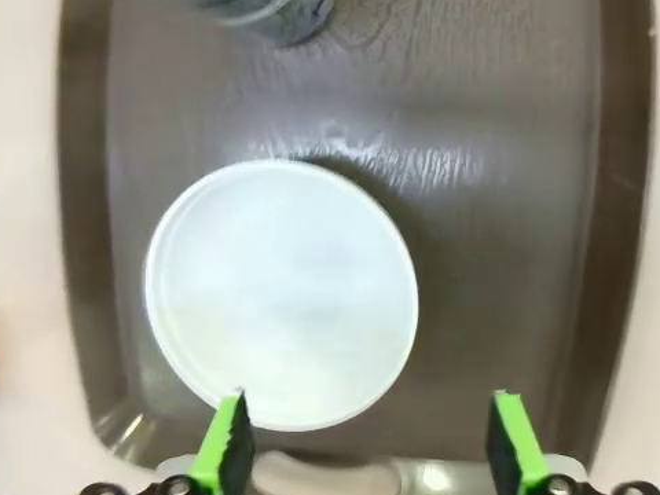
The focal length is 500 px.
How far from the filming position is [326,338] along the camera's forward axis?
23.6 centimetres

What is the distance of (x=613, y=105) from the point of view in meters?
0.199

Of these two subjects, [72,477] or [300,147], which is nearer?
[300,147]

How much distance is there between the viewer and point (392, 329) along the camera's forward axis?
0.637 ft

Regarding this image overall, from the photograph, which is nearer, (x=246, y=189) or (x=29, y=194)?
(x=246, y=189)

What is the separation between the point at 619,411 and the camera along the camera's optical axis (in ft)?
0.772

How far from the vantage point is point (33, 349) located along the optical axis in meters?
0.299

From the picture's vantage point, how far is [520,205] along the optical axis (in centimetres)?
22.1

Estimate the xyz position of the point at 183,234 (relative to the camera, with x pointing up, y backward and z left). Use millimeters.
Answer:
(6, -205, 62)

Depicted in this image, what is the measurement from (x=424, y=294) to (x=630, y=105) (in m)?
0.135

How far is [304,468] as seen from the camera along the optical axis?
271mm

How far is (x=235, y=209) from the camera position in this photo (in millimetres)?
211

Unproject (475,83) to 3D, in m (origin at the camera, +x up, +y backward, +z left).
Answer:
(0.076, -0.213, -0.065)

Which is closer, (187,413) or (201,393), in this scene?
(201,393)

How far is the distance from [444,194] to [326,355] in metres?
0.094

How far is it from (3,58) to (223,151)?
177 millimetres

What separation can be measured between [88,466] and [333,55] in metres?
0.321

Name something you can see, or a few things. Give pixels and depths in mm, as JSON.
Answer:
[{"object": "pale bowl", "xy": [281, 292], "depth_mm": 238}]
